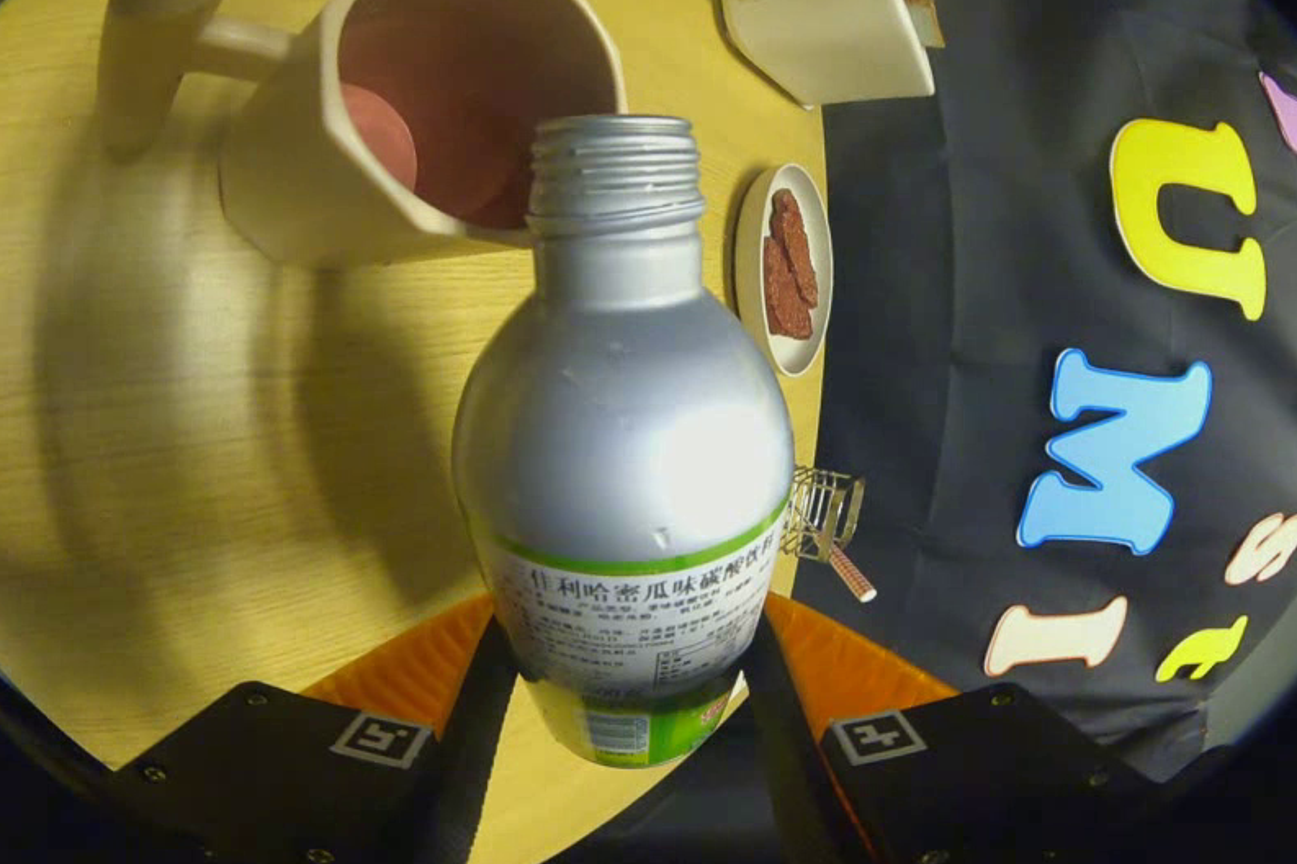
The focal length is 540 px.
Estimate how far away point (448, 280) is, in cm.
23.6
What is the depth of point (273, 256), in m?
0.164
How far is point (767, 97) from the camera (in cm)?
46.8
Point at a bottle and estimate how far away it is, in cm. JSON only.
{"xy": [623, 431], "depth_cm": 7.5}
